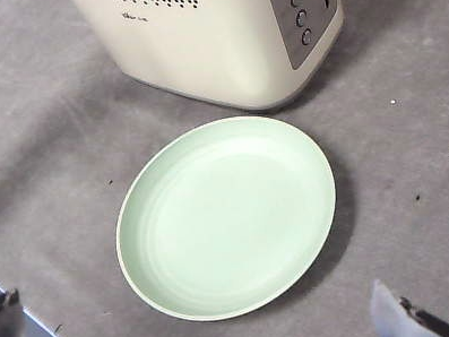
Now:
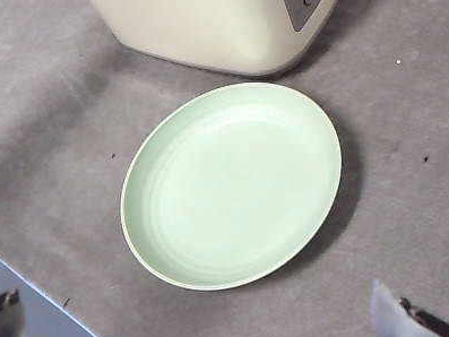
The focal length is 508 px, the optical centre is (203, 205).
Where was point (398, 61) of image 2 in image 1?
[392, 101]
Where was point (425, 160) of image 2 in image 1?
[417, 198]
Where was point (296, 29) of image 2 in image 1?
[295, 67]
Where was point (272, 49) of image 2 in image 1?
[270, 85]
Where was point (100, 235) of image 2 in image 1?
[94, 261]
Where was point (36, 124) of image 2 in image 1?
[36, 148]
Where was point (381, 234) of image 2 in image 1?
[373, 270]
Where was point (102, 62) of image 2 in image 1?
[103, 90]
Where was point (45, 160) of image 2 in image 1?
[43, 183]
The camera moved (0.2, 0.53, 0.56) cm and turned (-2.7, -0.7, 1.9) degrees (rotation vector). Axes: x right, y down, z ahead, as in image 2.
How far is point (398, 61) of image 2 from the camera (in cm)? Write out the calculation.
Match in image 1: (392, 101)
Lens distortion: small
Without the rotation = (392, 101) rotated by (2.7, 0.7, -1.9) degrees = (397, 69)
Shift in y = 69 - 61 = 8 px, too small to triangulate
Depth by eye ≈ 44.5 cm
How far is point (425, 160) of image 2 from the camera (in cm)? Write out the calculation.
Match in image 1: (417, 198)
Lens distortion: small
Without the rotation = (417, 198) rotated by (2.7, 0.7, -1.9) degrees = (424, 167)
Shift in y = 167 - 160 = 7 px, too small to triangulate
Depth by eye ≈ 39.5 cm
